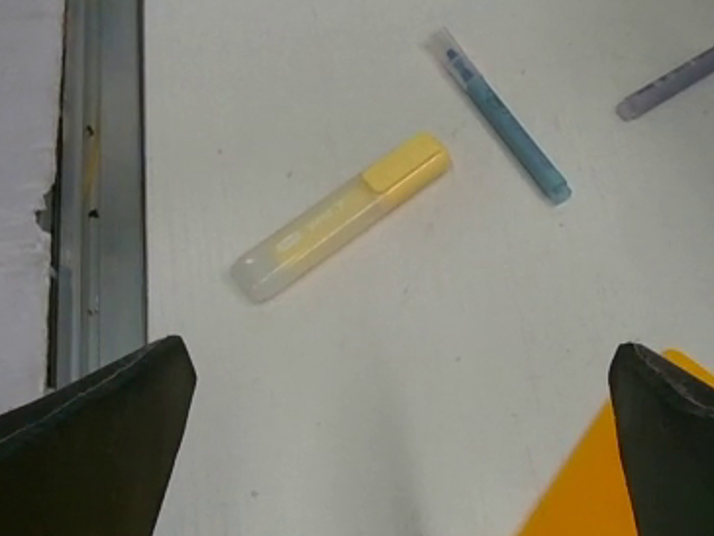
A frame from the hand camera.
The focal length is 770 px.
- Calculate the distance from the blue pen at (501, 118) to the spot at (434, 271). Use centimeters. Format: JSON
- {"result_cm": 9.1}
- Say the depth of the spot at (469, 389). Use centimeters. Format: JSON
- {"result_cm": 33.2}
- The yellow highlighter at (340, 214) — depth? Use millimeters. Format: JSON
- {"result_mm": 362}
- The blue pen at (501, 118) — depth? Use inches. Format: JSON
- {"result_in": 15.3}
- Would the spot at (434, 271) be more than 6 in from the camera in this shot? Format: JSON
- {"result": true}
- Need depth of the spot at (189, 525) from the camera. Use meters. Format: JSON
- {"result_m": 0.312}
